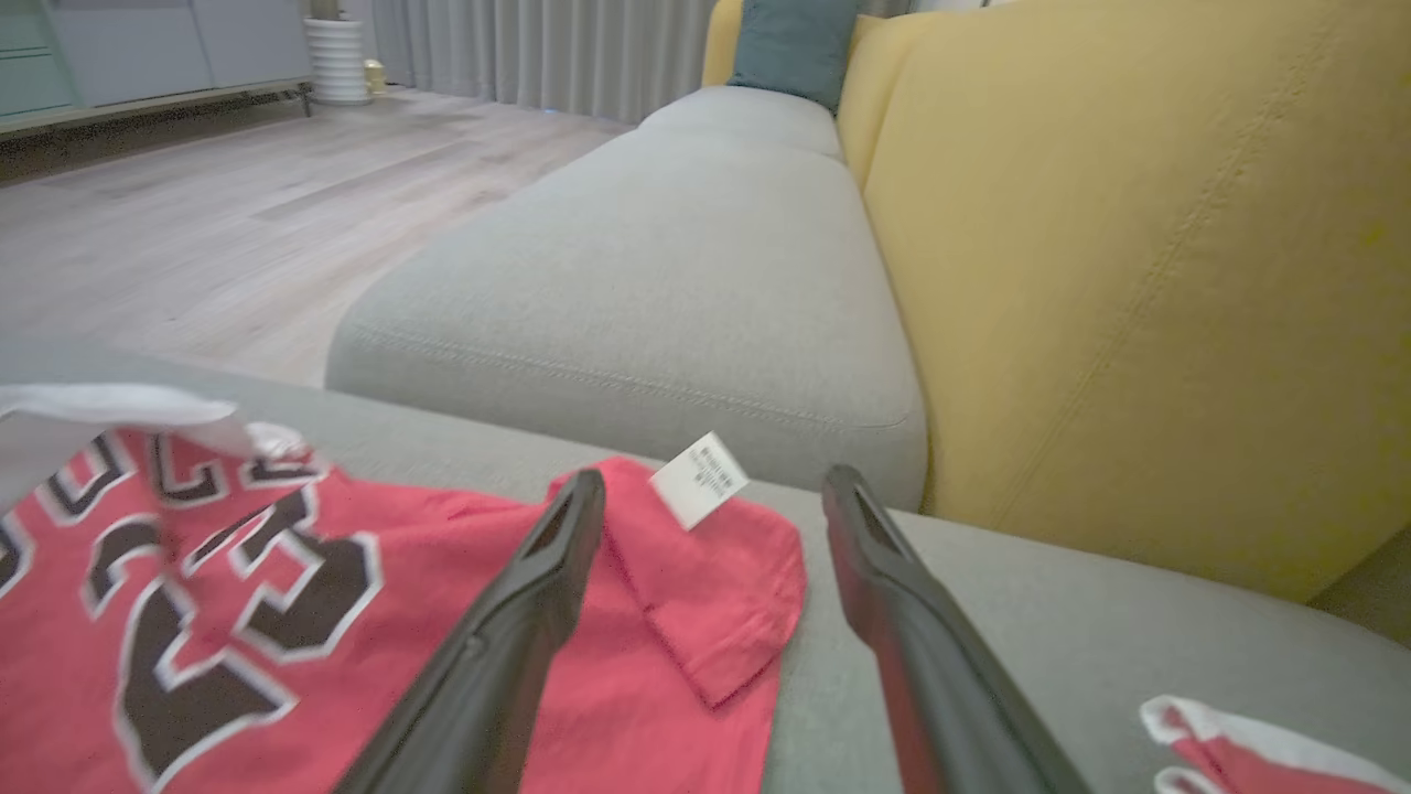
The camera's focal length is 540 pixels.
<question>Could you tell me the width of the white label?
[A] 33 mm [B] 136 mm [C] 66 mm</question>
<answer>[A] 33 mm</answer>
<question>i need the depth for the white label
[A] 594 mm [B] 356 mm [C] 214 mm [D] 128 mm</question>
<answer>[C] 214 mm</answer>
